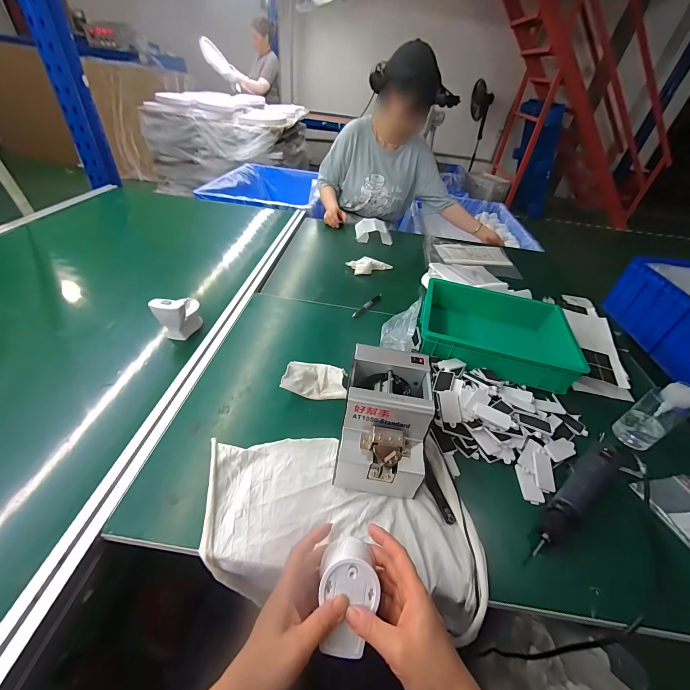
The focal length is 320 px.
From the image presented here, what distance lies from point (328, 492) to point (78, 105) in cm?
198.6

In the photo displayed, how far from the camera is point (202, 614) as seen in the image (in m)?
0.579

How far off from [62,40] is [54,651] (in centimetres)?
209.0

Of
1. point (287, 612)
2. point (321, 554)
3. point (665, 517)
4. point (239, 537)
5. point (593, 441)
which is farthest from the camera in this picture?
point (593, 441)

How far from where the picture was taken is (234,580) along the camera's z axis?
431 mm

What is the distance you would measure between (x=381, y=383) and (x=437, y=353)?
246 mm

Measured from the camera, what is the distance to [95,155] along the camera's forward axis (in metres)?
1.529

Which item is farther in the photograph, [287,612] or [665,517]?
[665,517]

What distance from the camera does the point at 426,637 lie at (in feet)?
0.955

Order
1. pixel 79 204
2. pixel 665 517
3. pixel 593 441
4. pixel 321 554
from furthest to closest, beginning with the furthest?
pixel 79 204
pixel 593 441
pixel 665 517
pixel 321 554

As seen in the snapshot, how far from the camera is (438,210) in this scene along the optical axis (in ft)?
4.514

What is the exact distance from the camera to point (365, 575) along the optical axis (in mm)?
334

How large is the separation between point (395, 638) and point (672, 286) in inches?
89.79

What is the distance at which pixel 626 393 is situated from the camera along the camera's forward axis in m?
0.696

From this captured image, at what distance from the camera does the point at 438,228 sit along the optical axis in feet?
4.960

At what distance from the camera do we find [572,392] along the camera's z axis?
26.89 inches

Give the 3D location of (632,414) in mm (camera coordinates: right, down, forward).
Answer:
(558, 135, 615)

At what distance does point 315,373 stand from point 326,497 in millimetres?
249

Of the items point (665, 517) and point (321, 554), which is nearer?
point (321, 554)

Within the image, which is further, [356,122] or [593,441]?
[356,122]

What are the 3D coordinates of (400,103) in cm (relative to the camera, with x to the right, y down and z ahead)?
(20.2, -87.9, 115.2)

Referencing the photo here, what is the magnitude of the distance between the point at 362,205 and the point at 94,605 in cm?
147.6

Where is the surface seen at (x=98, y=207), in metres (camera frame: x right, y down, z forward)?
(-0.957, -0.536, 1.231)
